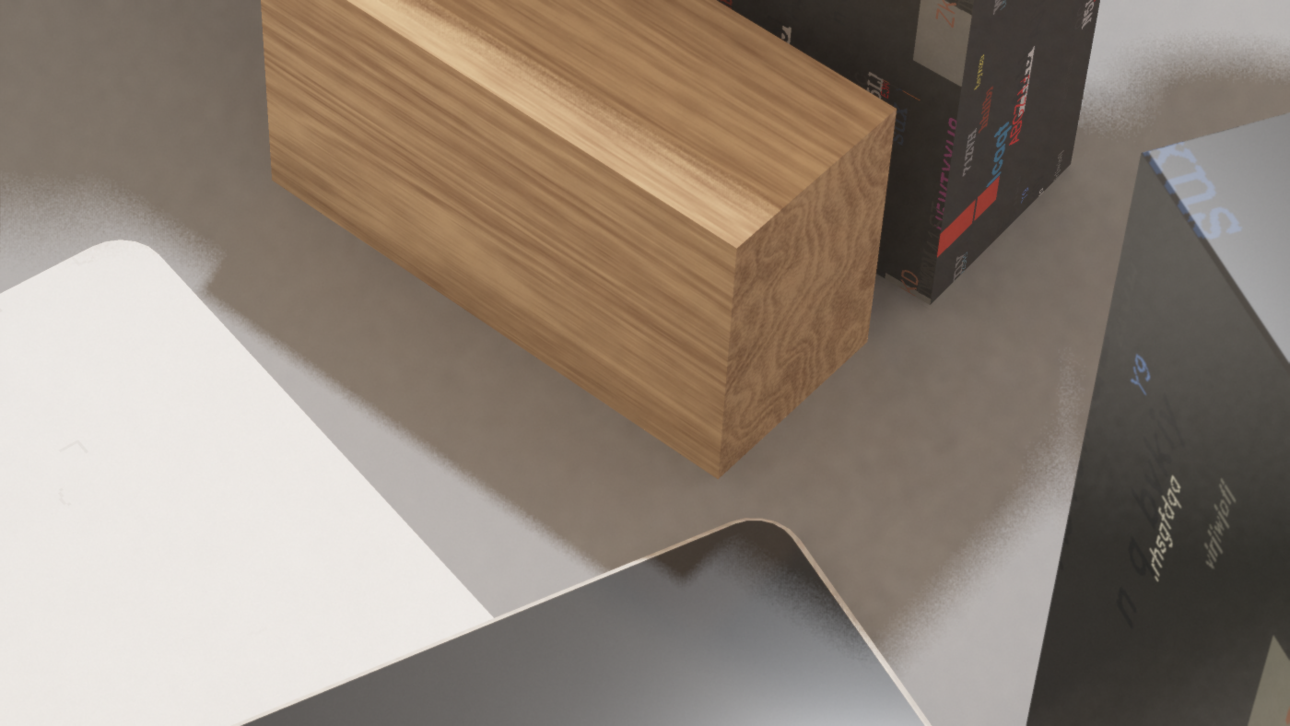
> how far away is the block at (601, 190) from the camera in this shot
I need it in centimeters. Round it. Answer in a sentence.
As far as I can tell, the block at (601, 190) is 75 cm from the camera.
> Who's closer to the camera, the spot at pixel (626, 79) or the spot at pixel (1184, 687)? Answer in a sentence.
In the depth comparison of the spot at pixel (626, 79) and the spot at pixel (1184, 687), the closer one is the spot at pixel (1184, 687).
> Checking: how far is the spot at pixel (1121, 211) from the block at (601, 190), in centimeters? Round it. Answer in a sentence.
Taking depth into account, the spot at pixel (1121, 211) and the block at (601, 190) are 15 cm apart.
> how far away is the spot at pixel (806, 294) from the spot at pixel (626, 79)
I need it in centimeters. Round it. Answer in a sentence.
The real-world distance between the spot at pixel (626, 79) and the spot at pixel (806, 294) is approximately 6 cm.
> What's the distance to the spot at pixel (806, 294) from the camera position, in centimeters? Round it. Answer in a sentence.
Seen from the camera, the spot at pixel (806, 294) lies at a depth of 77 cm.
